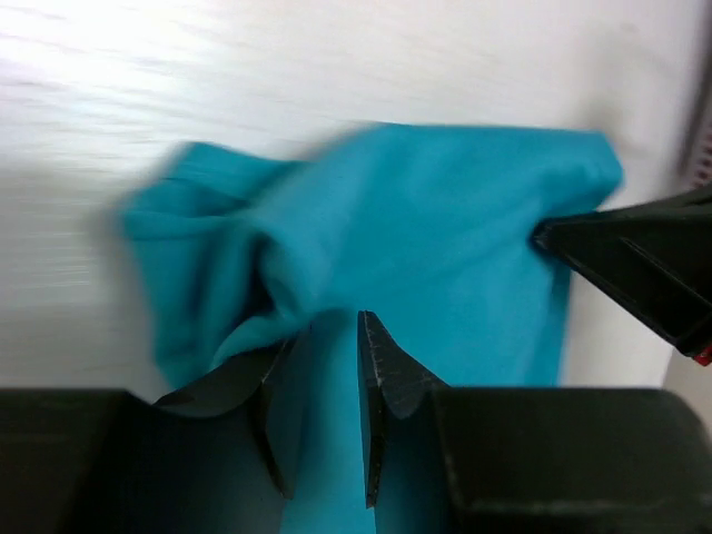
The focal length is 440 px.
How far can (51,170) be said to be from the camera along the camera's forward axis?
0.101m

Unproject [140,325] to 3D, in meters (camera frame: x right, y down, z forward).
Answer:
(-0.059, 0.015, 0.123)

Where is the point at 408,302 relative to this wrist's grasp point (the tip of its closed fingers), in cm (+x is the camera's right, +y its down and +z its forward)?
(3.2, -0.3, 3.9)

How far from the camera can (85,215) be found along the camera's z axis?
10.7 centimetres

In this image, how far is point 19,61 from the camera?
0.302ft

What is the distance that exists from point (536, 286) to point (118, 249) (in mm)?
223

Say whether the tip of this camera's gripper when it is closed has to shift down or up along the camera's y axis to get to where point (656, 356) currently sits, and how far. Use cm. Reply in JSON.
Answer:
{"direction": "down", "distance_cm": 9.2}

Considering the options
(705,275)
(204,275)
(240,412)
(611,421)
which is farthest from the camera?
(705,275)

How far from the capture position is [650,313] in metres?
0.226

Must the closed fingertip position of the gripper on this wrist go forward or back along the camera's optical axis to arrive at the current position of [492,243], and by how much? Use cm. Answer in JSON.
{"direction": "forward", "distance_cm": 6.4}

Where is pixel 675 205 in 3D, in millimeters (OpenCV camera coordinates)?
(168, -34, 221)

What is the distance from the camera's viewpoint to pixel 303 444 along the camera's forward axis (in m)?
0.167

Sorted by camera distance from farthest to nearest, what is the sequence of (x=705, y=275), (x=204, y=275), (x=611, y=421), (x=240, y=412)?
(x=705, y=275) > (x=204, y=275) > (x=240, y=412) > (x=611, y=421)

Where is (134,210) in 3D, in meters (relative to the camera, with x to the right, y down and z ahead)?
(-0.054, -0.015, 0.110)

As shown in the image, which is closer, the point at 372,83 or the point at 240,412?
the point at 240,412

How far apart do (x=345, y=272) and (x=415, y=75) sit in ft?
0.260

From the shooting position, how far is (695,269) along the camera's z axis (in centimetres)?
21.4

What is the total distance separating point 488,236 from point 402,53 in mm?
94

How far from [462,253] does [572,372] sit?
23.0 cm

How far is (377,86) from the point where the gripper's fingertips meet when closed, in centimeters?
8.4

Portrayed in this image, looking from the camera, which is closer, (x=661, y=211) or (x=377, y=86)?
(x=377, y=86)

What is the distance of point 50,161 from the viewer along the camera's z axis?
10.0 centimetres

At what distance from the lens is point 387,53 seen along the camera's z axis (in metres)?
0.154

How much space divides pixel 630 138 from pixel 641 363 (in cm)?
31.3

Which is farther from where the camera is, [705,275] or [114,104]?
[705,275]

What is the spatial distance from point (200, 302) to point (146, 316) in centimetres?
1.5

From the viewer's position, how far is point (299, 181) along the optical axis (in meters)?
0.133
